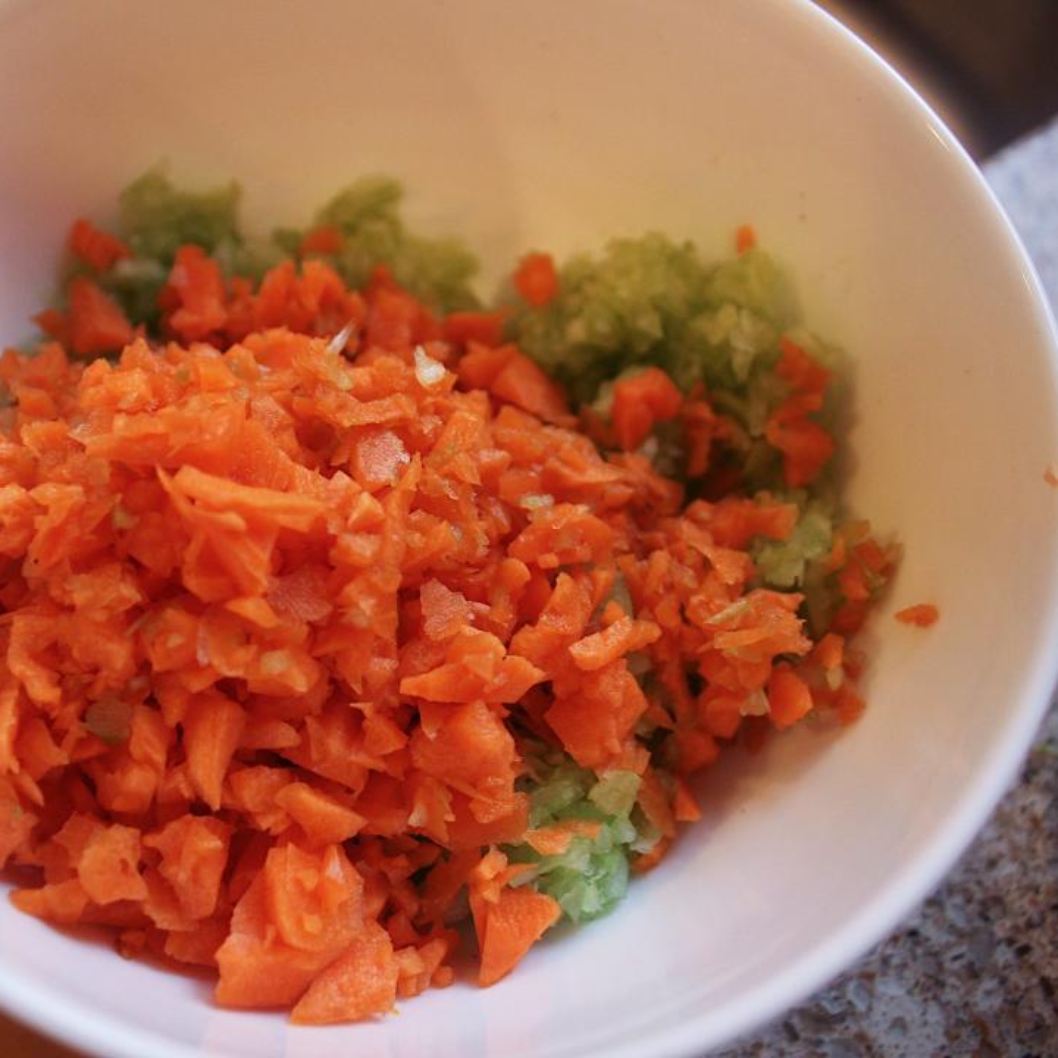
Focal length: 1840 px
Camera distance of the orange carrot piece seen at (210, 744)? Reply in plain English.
7.3in from the camera.
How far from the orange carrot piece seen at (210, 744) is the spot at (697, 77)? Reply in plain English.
~3.8in
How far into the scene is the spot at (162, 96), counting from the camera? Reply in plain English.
About 8.7in.
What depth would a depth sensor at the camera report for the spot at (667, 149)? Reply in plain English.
It's roughly 8.7in from the lens.
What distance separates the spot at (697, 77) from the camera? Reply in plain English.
It's 8.4in away.
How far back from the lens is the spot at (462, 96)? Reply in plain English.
Depth: 8.8in.
